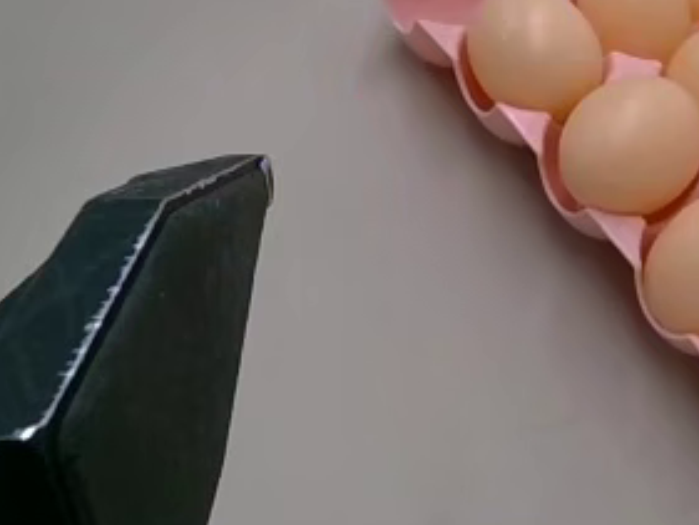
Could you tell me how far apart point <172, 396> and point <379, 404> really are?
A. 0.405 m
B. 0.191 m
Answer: B
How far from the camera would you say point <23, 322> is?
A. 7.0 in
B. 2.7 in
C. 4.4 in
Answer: B
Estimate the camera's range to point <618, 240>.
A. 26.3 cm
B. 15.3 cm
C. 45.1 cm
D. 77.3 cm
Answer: A
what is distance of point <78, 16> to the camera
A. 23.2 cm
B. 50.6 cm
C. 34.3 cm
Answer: C
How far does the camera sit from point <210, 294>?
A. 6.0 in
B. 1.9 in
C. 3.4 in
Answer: C
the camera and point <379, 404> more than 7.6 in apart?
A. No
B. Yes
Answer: B
